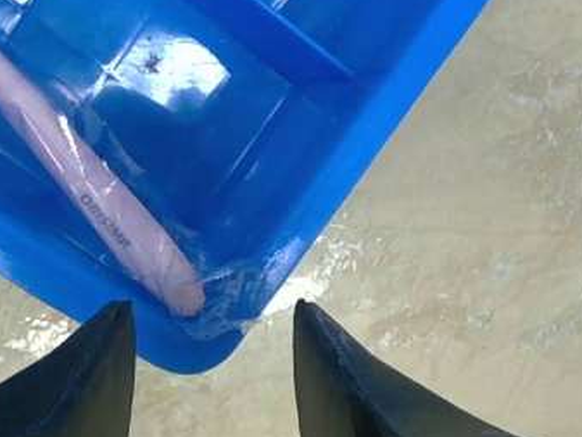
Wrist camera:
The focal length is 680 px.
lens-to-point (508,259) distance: 0.285 m.
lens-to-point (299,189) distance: 0.171 m.
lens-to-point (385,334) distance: 0.275 m.
